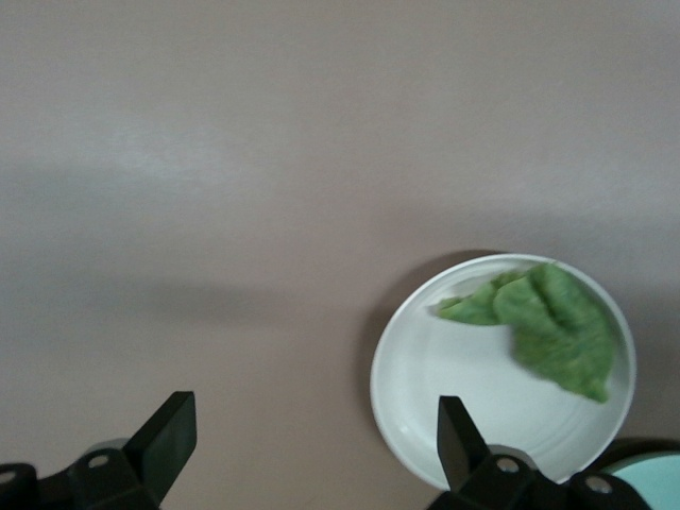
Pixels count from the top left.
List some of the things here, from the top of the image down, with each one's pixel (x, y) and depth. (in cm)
1. green lettuce leaf: [562, 335], 29.0 cm
2. white plate: [420, 357], 32.6 cm

